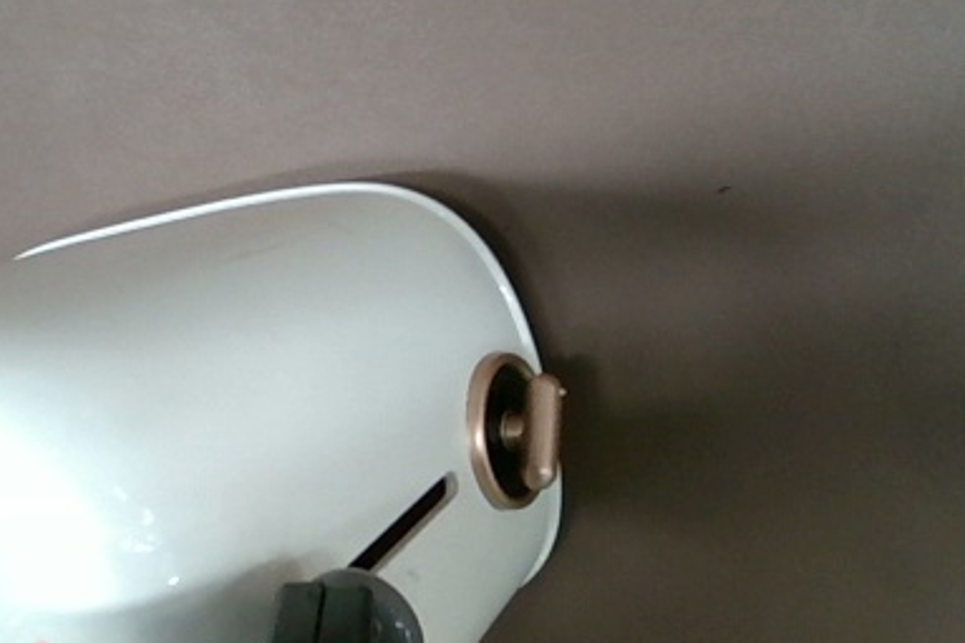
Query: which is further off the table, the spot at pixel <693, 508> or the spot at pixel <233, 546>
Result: spot at pixel <233, 546>
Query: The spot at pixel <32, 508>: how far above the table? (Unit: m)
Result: 0.156
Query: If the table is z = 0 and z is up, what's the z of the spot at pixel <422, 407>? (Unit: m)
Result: 0.071
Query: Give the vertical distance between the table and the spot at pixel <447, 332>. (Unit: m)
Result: 0.049
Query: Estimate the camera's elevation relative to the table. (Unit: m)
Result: 0.249
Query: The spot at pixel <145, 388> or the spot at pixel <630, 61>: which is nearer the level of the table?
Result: spot at pixel <630, 61>
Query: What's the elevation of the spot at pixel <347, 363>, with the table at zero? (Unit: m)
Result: 0.088
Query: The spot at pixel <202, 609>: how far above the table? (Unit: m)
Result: 0.146
